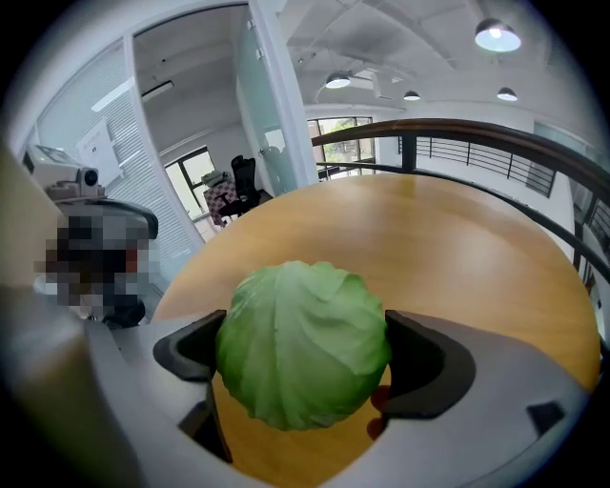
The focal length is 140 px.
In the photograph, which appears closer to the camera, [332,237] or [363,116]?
[332,237]

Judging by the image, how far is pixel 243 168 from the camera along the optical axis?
1.957m

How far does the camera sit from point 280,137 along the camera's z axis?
97.6 cm

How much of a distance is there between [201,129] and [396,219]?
4275mm

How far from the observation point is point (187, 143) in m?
2.550

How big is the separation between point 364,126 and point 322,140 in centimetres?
46.9

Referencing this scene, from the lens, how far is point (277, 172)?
1.459 metres

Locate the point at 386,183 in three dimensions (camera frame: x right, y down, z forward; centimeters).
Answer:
(29.3, -20.1, 44.9)

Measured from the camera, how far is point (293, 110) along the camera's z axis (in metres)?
0.815

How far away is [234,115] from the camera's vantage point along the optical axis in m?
2.643

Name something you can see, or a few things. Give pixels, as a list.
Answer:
- cabbage (304, 343)

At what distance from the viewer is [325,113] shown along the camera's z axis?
3726 mm

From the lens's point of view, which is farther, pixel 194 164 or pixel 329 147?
pixel 329 147

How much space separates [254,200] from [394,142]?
6.688 m

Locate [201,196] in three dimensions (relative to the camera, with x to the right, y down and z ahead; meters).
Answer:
(-2.890, -1.225, 3.483)

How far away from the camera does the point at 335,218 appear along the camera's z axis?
328 millimetres

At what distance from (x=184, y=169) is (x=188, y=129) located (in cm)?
106.9

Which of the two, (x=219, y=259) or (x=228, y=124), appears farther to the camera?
(x=228, y=124)
